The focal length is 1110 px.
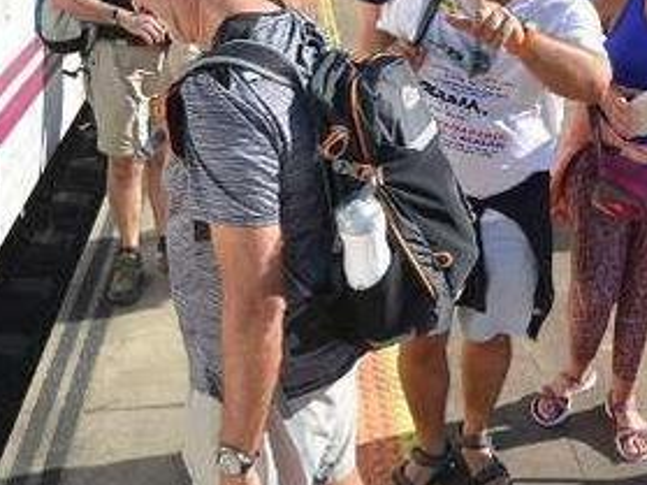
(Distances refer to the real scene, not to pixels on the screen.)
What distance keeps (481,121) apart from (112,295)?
2243mm

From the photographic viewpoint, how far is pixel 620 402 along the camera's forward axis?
3.77 m

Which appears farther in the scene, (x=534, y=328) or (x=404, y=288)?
(x=534, y=328)

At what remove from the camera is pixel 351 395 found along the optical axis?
8.03 feet

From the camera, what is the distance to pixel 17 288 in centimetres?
566

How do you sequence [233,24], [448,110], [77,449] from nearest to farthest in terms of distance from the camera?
[233,24], [448,110], [77,449]

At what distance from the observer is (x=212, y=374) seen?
7.52 feet

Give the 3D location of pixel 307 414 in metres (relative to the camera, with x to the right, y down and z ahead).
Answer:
(-0.03, 0.35, 2.33)

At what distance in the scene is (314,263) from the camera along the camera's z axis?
6.96 feet

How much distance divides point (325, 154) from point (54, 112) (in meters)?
4.37

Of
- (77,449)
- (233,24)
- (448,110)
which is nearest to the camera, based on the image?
(233,24)

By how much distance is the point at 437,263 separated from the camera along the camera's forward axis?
227cm

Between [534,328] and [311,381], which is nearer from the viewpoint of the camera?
[311,381]

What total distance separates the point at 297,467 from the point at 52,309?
3423mm

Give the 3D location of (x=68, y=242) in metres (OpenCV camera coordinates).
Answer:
(-1.44, -0.01, 6.29)

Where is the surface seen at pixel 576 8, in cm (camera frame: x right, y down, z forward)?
(65, -60, 282)

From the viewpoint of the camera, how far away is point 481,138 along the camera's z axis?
2.98 meters

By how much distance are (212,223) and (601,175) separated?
5.65 feet

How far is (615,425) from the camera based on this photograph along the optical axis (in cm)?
378

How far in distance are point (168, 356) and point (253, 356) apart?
2301 mm

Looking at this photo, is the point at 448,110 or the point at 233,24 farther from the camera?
the point at 448,110

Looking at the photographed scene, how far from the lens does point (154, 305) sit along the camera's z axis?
4704 mm

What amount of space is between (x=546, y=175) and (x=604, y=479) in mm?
1113
